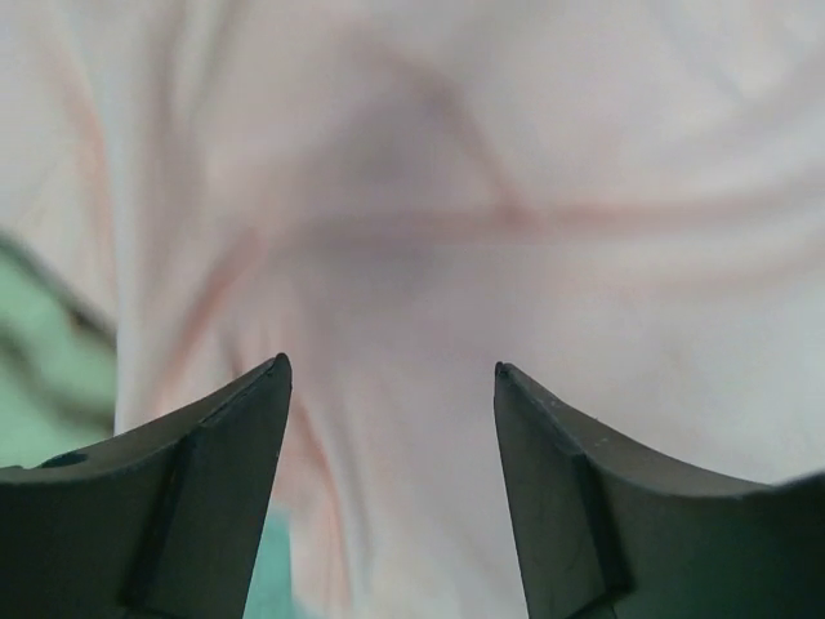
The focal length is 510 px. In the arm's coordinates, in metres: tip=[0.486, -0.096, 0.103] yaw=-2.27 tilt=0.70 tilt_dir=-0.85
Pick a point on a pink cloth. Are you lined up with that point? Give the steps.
Pink cloth: at (402, 194)
Going straight down, the gripper lands at: (377, 318)
Offset right in the picture ≈ 0.011 m
Offset up in the picture ≈ 0.054 m
Picture right, in the arm's axes = (cos(yaw), sin(yaw)) = (cos(-2.27), sin(-2.27)) = (-0.644, -0.765)
Picture up, in the arm's axes = (-sin(yaw), cos(yaw)) = (0.765, -0.644)
Move = offset right * picture right + offset up * picture up = 0.011 * (-0.644, -0.765) + 0.054 * (0.765, -0.644) = (0.034, -0.043) m
Goal = tip + move = (0.486, -0.096) + (0.034, -0.043) = (0.520, -0.139) m
Distance to move = sqrt(0.034^2 + (-0.043)^2) = 0.055 m
Lined up (within 0.02 m)? 0.055 >= 0.02, so no
